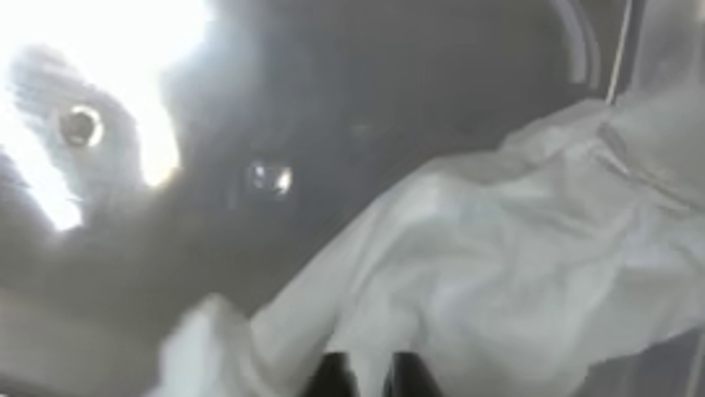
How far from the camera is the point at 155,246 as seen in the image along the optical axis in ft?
0.800

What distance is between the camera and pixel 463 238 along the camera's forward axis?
10.7 centimetres

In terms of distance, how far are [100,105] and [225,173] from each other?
0.136 ft

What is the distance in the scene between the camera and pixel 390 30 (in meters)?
0.232

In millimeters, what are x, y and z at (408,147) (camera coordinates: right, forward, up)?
(16, 233, 14)

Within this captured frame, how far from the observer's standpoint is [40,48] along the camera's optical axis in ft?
0.799

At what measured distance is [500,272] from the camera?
0.105 meters

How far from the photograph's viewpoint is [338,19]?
233 millimetres

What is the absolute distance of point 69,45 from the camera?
0.243 metres

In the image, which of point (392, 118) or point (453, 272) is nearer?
point (453, 272)

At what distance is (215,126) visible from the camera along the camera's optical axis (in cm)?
23.9

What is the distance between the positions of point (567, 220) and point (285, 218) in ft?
0.458

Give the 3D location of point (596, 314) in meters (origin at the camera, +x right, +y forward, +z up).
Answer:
(0.030, 0.106, -0.014)

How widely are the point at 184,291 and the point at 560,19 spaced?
0.129 metres

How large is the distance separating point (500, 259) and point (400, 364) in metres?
0.023

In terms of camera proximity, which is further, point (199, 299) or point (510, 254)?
point (199, 299)

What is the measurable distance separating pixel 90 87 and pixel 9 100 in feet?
0.080

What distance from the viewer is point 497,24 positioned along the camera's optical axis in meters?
0.229

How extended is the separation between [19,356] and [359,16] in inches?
5.38

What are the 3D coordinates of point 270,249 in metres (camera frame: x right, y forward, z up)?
(-0.023, 0.240, -0.014)
